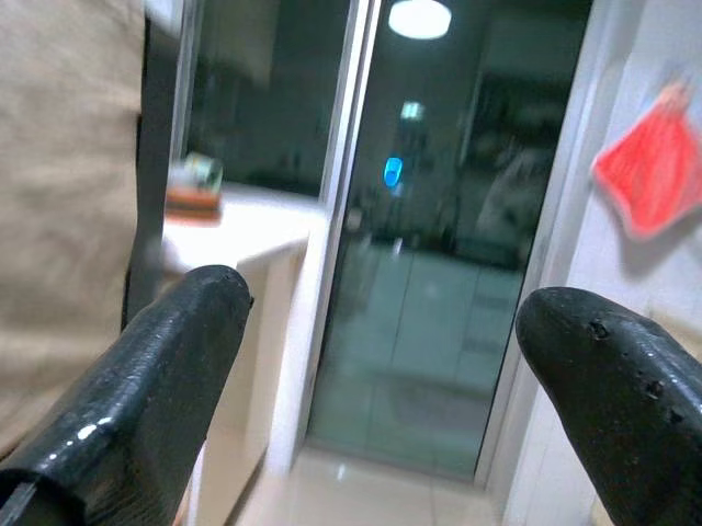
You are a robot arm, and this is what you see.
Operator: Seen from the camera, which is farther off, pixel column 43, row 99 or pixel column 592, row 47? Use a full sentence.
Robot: Between pixel column 43, row 99 and pixel column 592, row 47, the more distant from the lens is pixel column 592, row 47.
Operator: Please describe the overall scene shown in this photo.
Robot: The photo shows a slightly blurred indoor view with a glass door in the centre, through which cabinets can be seen. A white-topped counter stands to the left, and a light-coloured wall is on the right. Two black gripper fingers extend into the foreground from the lower corners.
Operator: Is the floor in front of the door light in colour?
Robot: Yes, the floor in front of the door is light in colour.
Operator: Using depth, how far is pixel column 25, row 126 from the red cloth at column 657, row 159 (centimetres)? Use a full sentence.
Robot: distance from pixel column 25, row 126 to the red cloth at column 657, row 159 is roughly 109.9 centimetres
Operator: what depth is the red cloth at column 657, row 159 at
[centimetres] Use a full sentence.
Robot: The camera's distance to the red cloth at column 657, row 159 comes out to 95.4 centimetres.
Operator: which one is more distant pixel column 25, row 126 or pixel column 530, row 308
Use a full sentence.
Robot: As for pixel column 25, row 126 and pixel column 530, row 308, the farther away is pixel column 25, row 126.
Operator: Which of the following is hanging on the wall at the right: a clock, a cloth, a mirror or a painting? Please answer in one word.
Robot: Cloth
